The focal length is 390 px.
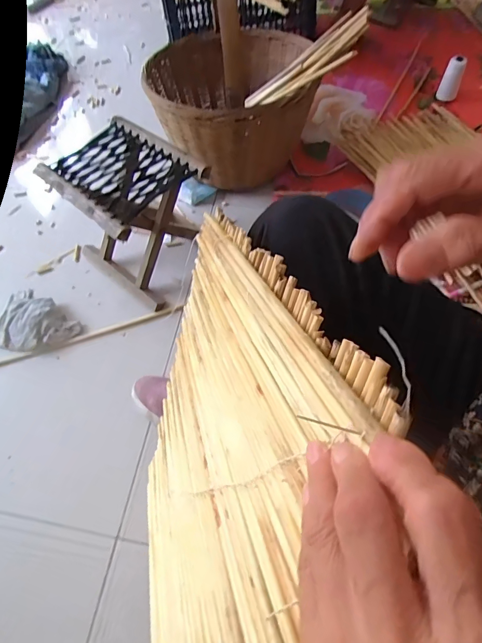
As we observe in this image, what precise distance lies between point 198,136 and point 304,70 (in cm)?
27.2

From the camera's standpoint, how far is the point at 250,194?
1010 millimetres

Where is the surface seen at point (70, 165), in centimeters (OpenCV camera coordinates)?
(-32.9, -30.2, 76.3)

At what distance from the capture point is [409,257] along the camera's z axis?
0.19m

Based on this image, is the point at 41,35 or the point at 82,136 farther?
the point at 41,35

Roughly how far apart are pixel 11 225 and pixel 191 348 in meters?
0.80

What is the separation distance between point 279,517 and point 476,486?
161mm

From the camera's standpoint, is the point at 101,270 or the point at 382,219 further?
the point at 101,270

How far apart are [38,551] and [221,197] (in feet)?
2.79

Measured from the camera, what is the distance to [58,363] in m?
0.83

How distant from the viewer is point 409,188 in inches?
7.35

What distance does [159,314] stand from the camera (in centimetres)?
87.2

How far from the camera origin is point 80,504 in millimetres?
706

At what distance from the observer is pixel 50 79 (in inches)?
49.92

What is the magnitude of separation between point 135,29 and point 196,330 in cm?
147.7

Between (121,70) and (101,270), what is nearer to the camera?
(101,270)

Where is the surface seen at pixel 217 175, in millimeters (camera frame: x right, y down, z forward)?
(-56, -355, 956)

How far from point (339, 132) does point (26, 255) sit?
35.03 inches

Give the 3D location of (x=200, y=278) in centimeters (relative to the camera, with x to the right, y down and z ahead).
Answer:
(-5.4, -5.7, 52.5)

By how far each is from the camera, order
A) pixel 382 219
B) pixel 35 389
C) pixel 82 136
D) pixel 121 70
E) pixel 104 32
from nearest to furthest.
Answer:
pixel 382 219 → pixel 35 389 → pixel 82 136 → pixel 121 70 → pixel 104 32

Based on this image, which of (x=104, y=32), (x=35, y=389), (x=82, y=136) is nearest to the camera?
(x=35, y=389)

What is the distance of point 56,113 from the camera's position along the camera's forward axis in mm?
1241

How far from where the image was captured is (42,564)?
66.0 cm
